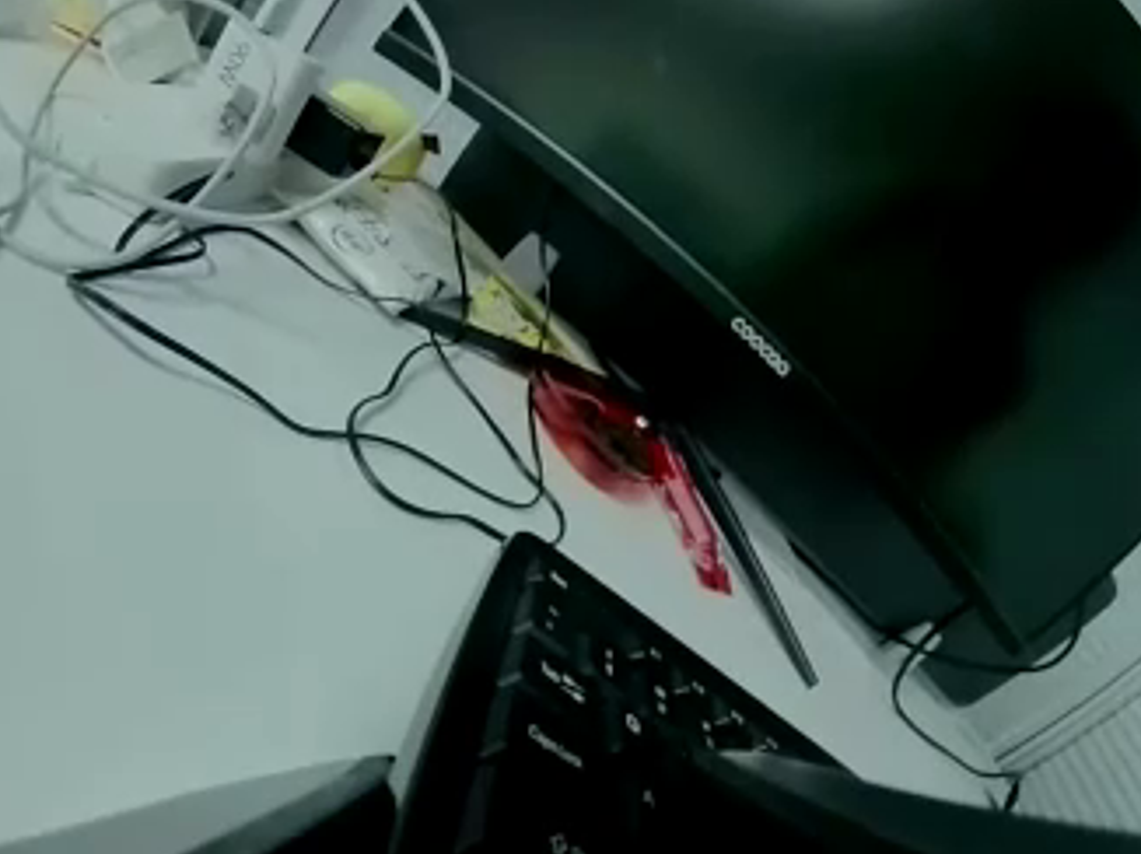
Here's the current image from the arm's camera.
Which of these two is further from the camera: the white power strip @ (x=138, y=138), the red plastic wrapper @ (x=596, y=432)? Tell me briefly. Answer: The red plastic wrapper is farther.
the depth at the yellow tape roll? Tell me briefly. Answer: I'd estimate 31.7cm.
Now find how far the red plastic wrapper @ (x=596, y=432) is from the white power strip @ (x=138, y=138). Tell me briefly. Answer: Straight line: 26.2cm.
